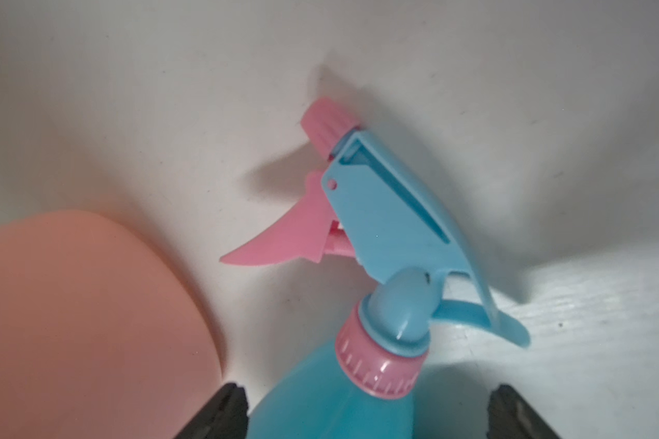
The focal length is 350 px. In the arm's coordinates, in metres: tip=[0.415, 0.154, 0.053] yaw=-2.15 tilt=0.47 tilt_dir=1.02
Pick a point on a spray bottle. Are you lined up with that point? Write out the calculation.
Spray bottle: pixel (327, 438)
Spot straight below the gripper: (381, 365)
Error right in the picture ≈ -0.010 m
Error up in the picture ≈ -0.019 m
Picture right, in the arm's axes = (cos(yaw), sin(yaw)) = (cos(-2.15), sin(-2.15)) = (-0.547, -0.837)
Picture up, in the arm's axes = (-sin(yaw), cos(yaw)) = (0.837, -0.547)
Move = error right × picture right + error up × picture up = -0.010 × (-0.547, -0.837) + (-0.019) × (0.837, -0.547) = (-0.010, 0.019) m
Goal = tip + move = (0.415, 0.154) + (-0.010, 0.019) = (0.405, 0.173) m
Length of the move = √((-0.010)² + 0.019²) = 0.021 m
Lined up (within 0.02 m)? 0.021 ≥ 0.02, so no
